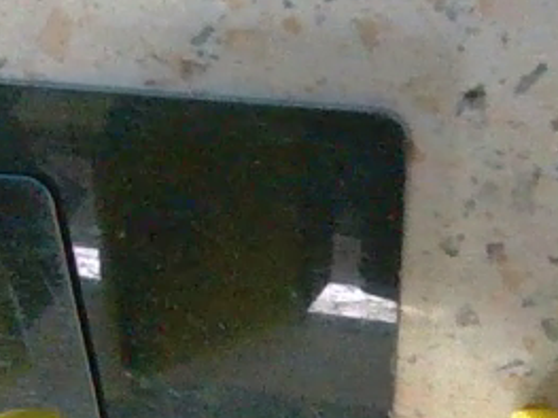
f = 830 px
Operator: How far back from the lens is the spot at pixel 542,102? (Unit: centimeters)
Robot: 7.5 cm
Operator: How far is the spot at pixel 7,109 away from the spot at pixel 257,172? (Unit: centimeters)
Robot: 2.8 cm
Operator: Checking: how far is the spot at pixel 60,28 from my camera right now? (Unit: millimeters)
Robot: 83 mm
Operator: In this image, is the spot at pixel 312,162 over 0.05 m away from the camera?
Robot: Yes
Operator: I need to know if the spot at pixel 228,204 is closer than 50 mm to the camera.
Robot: No
